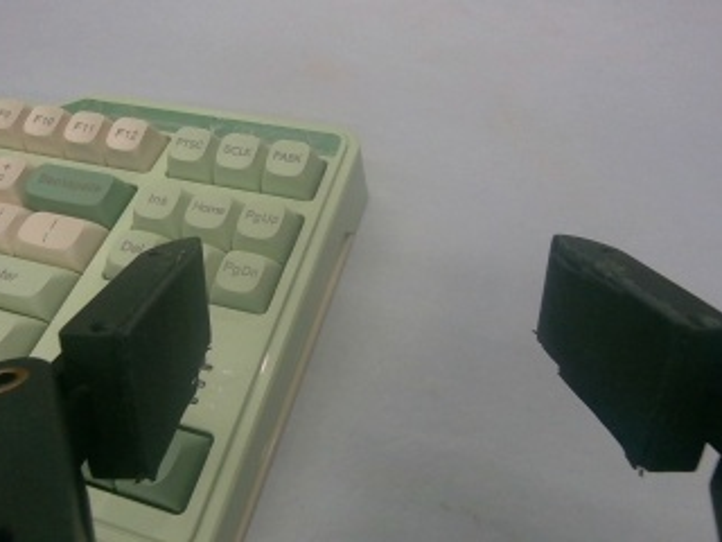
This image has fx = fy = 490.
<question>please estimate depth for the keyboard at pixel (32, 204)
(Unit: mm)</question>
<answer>169 millimetres</answer>
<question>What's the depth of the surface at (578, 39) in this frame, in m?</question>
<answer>0.283 metres</answer>
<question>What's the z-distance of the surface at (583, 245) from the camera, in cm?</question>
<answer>9.4 centimetres</answer>
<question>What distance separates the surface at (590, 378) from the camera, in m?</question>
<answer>0.088 metres</answer>
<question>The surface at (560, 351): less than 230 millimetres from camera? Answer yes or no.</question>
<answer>Yes</answer>
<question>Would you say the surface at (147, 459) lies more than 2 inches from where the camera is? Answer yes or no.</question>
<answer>Yes</answer>
